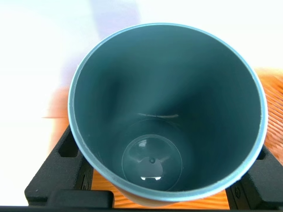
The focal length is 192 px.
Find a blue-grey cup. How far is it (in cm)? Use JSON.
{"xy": [168, 103], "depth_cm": 14.3}
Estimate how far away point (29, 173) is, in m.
0.281
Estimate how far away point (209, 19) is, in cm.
39.7
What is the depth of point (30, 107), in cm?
32.2
